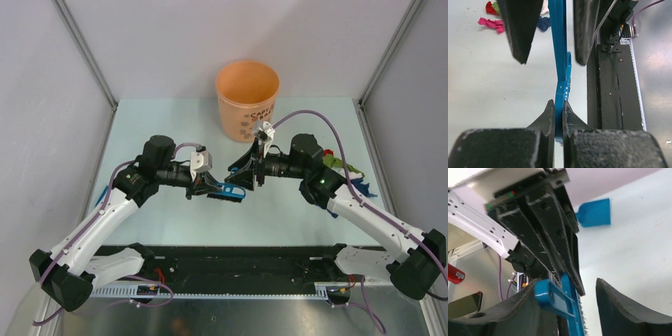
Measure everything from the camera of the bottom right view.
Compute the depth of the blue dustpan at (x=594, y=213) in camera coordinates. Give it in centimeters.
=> 63.5 centimetres
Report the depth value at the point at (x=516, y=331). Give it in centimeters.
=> 7.9 centimetres
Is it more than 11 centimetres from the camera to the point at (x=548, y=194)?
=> yes
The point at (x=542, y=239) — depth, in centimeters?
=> 17.5 centimetres
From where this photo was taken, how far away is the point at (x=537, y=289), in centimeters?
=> 11.5 centimetres
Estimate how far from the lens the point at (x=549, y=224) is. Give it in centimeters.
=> 16.2 centimetres
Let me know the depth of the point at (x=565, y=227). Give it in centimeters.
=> 19.2 centimetres
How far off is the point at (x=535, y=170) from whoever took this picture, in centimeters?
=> 14.1 centimetres
